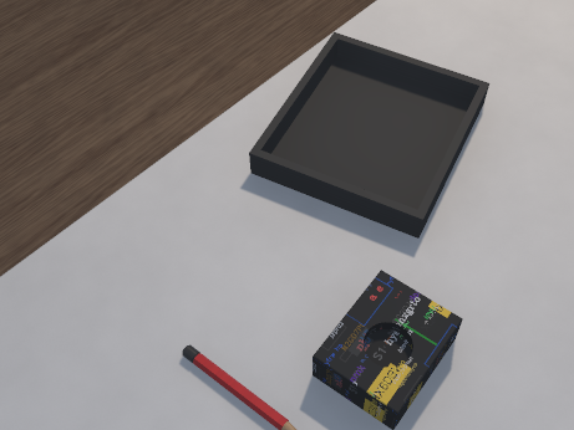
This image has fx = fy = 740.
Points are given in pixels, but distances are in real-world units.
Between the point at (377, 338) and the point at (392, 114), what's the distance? 7.4in
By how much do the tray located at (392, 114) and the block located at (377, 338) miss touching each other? 1.9in
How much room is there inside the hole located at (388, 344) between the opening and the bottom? 0.3in
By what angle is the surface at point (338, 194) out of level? 89°
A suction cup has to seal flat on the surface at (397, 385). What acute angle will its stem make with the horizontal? 90°
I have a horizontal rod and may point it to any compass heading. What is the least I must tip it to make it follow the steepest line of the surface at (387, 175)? 0°
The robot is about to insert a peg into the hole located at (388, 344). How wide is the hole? 1.1in
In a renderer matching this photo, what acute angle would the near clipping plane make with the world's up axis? 54°
